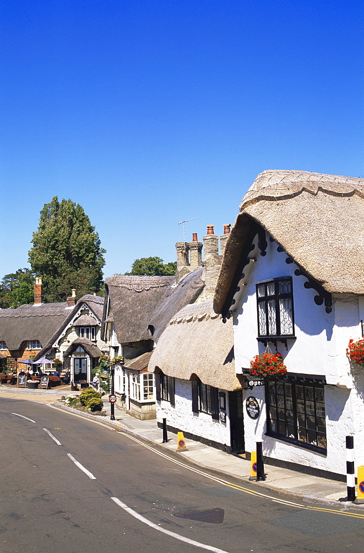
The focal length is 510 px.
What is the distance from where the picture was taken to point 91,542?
358 inches

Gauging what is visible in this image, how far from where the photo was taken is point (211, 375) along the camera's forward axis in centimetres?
1859

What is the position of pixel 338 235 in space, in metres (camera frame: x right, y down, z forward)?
(4.12, -1.07, 13.45)

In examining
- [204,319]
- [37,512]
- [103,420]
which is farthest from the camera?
[103,420]

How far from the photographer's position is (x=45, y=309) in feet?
188

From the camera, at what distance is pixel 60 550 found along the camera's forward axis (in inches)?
343

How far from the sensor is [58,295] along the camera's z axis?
2822 inches

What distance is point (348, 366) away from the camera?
41.3 ft

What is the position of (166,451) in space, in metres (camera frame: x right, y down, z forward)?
(-0.59, 6.82, 19.86)

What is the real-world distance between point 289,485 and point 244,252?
697 centimetres

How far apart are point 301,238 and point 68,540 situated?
8.90 metres

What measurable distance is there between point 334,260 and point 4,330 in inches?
2011

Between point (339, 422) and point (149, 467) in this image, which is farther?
point (149, 467)

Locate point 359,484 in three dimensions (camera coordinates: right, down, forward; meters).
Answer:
(3.90, 4.57, 11.20)

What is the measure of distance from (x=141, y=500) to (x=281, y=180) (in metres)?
9.56

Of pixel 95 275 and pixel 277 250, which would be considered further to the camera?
pixel 95 275

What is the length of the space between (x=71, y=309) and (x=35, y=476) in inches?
1651

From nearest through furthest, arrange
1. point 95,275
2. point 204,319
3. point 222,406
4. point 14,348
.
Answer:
point 222,406 < point 204,319 < point 14,348 < point 95,275

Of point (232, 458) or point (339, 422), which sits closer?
point (339, 422)

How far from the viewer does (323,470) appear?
13.5 metres

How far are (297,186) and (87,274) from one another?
197 feet

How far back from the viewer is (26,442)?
21375 millimetres

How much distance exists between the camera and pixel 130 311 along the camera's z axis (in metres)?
34.5
